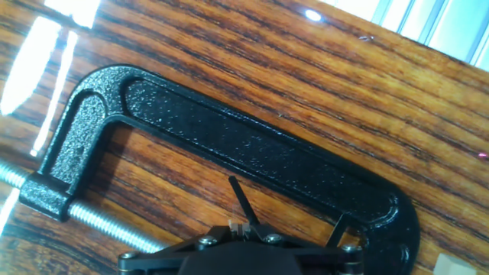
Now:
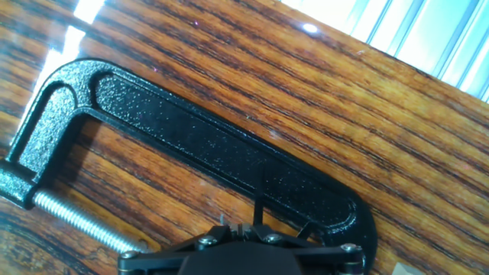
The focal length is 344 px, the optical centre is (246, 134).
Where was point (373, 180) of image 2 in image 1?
[411, 172]
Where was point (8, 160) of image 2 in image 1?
[40, 172]
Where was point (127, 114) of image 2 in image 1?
[159, 120]
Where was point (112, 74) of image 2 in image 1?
[142, 79]
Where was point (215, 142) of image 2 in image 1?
[249, 142]
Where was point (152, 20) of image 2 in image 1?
[178, 22]
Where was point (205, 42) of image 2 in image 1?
[232, 41]
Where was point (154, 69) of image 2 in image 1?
[183, 71]
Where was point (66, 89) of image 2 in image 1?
[96, 97]
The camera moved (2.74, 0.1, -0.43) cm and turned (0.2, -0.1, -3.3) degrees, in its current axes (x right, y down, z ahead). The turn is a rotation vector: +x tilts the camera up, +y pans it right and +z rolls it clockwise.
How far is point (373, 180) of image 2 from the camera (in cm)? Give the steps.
In image 1: (411, 172)
Lens distortion: small
With the camera's turn undone = (411, 172) rotated by (-0.2, 0.1, 3.3) degrees = (409, 183)
Shift in x = 409 - 373 = 36 px
Pixels from centre = 409 - 246 = 163 px
Depth = (focal length · move right - pixels from centre · move ahead) / shift = (344 · 2.74 - 163 · (-0.43)) / 36 = (942.56 - (-70.09)) / 36 = 1012.65 / 36 = 28.1 cm
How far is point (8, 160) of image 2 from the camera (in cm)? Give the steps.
In image 1: (40, 172)
Lens distortion: small
With the camera's turn undone = (40, 172) rotated by (-0.2, 0.1, 3.3) degrees = (39, 161)
Shift in x = 39 - 8 = 31 px
Pixels from centre = 39 - 246 = -207 px
Depth = (focal length · move right - pixels from centre · move ahead) / shift = (344 · 2.74 - (-207) · (-0.43)) / 31 = (942.56 - 89.01) / 31 = 853.55 / 31 = 27.5 cm
